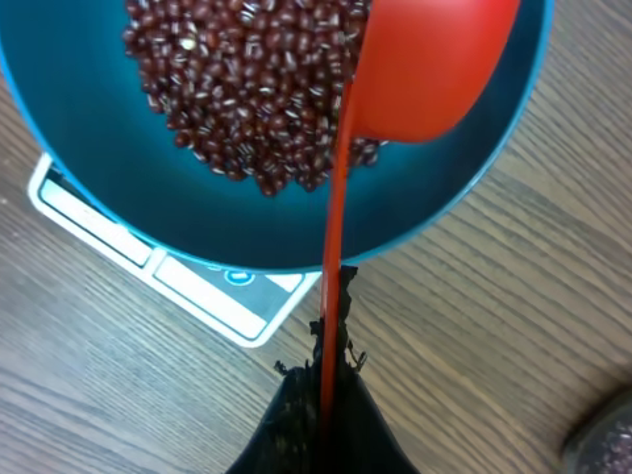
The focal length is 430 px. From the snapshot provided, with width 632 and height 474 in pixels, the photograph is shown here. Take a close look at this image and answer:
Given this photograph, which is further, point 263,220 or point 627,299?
point 627,299

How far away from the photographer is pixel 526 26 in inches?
4.94

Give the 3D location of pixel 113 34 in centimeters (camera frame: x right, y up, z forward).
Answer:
(-7.9, 7.9, 17.0)

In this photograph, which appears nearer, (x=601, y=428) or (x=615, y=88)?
(x=615, y=88)

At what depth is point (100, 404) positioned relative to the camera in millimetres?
276

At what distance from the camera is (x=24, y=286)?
0.26 meters

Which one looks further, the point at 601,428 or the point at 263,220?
the point at 601,428

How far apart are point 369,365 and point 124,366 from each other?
0.15m

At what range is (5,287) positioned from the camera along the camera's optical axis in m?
0.26

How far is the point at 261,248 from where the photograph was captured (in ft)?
0.52

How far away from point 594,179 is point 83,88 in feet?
0.82

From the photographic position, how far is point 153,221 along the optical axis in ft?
0.49

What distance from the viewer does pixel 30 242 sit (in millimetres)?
255

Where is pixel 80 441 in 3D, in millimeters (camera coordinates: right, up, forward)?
(-152, -133, 283)

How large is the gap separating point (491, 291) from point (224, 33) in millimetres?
196

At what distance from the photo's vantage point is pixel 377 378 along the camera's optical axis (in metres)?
0.26

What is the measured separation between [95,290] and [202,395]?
9.1cm

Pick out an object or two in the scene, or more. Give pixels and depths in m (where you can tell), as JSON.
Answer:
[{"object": "red scoop", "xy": [431, 67]}, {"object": "bowl", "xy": [63, 159], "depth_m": 0.141}]
